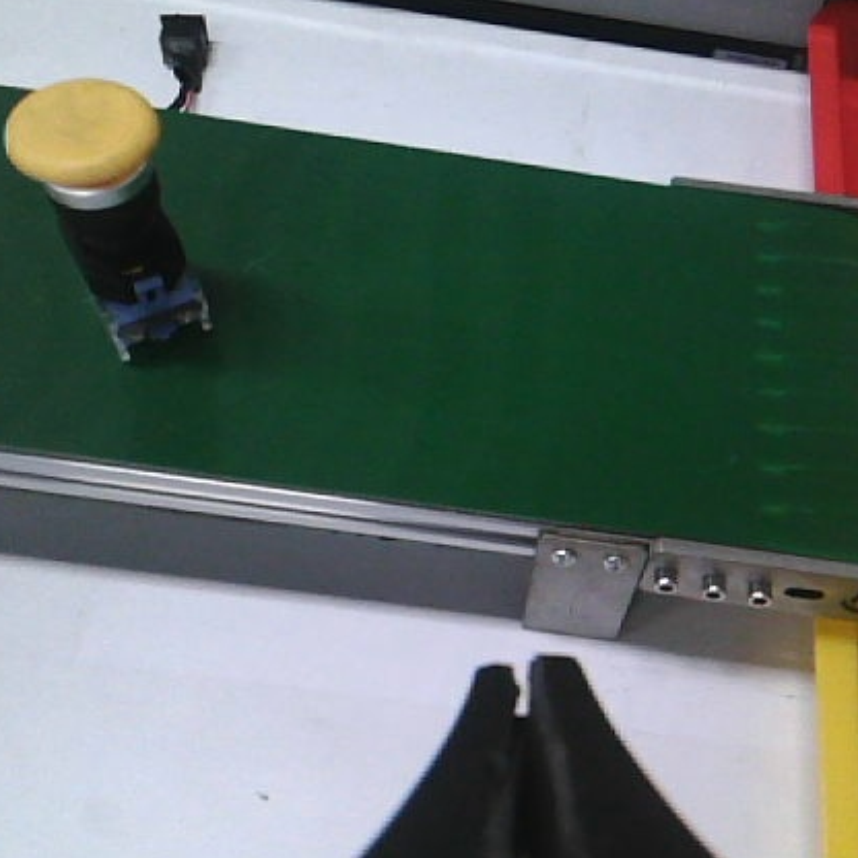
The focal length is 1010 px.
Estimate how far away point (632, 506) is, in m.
0.302
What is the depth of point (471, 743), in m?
0.092
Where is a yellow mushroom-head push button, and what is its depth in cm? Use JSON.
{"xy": [85, 135], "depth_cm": 25.8}
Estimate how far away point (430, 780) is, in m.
0.087
